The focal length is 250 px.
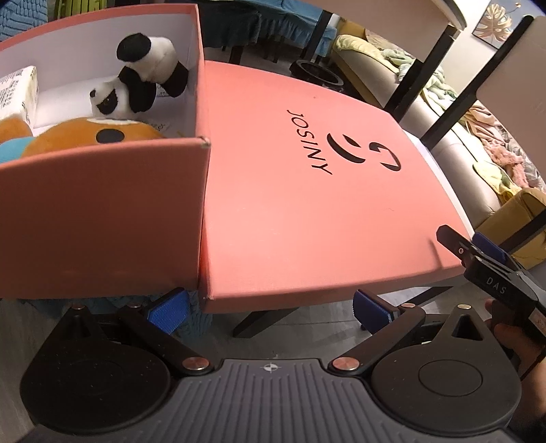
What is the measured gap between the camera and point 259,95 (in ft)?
0.853

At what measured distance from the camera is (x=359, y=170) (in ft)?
0.793

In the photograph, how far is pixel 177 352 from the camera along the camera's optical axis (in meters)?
0.065

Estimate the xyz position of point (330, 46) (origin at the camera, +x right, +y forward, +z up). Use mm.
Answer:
(490, 1669, 1496)

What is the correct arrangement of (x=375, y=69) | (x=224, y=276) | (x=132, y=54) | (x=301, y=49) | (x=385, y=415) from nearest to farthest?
1. (x=385, y=415)
2. (x=224, y=276)
3. (x=132, y=54)
4. (x=375, y=69)
5. (x=301, y=49)

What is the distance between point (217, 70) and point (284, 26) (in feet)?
5.353

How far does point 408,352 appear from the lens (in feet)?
0.197

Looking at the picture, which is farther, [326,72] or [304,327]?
[326,72]

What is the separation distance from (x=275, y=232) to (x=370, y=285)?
7.8 centimetres

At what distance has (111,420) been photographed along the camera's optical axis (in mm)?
33

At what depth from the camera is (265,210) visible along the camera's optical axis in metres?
0.171

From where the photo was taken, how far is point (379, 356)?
0.209 feet

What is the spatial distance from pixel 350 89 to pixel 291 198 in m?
1.716

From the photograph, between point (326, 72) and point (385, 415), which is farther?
point (326, 72)

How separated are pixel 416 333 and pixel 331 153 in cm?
19.7

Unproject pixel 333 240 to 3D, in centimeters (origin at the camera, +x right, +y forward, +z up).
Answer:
(4.4, 17.5, -0.8)

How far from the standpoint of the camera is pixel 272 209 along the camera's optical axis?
17.3 cm

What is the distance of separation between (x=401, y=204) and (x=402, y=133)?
0.209 metres

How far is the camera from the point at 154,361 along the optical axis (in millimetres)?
57

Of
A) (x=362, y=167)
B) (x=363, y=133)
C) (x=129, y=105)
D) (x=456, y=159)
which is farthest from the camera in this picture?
(x=456, y=159)

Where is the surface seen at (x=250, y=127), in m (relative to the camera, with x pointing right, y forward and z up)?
(-0.018, 0.218, 0.091)

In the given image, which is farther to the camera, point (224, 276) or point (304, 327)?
point (304, 327)

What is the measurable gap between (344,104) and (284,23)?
1.583 m
